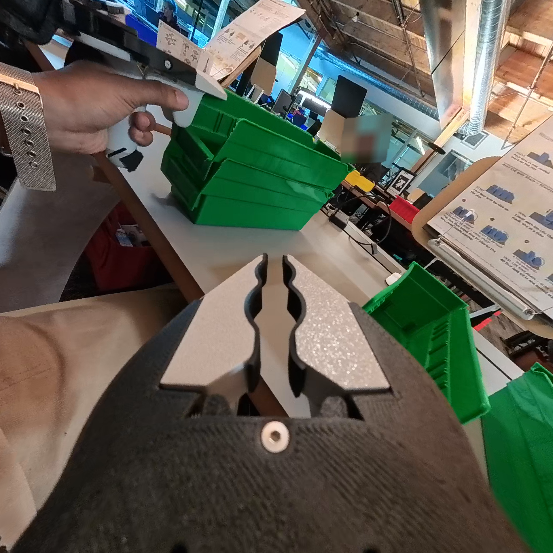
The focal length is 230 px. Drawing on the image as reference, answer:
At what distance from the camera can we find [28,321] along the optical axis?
0.23 metres

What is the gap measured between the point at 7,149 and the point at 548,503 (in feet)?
1.75

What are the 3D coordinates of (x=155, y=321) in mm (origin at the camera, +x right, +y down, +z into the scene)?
(-152, 56, 292)

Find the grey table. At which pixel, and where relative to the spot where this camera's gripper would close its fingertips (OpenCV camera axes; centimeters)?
(314, 248), offset (8.0, -4.5, 33.8)

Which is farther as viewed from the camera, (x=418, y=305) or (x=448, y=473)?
(x=418, y=305)

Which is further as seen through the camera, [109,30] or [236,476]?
[109,30]

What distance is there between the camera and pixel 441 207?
0.50 meters

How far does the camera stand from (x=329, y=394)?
67 millimetres

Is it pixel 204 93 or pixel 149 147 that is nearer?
pixel 204 93

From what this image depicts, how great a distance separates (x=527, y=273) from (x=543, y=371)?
190 mm

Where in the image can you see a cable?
[372,247]

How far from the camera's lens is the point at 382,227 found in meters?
2.12

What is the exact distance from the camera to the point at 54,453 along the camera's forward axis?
0.567 ft

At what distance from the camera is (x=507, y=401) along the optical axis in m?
0.33

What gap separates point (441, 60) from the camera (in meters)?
3.39

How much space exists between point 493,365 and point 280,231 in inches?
23.54

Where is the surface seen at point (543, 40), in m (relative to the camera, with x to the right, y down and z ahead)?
(3.277, -2.898, 2.849)

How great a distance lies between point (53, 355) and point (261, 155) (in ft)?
0.97

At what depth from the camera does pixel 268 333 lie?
0.24 metres
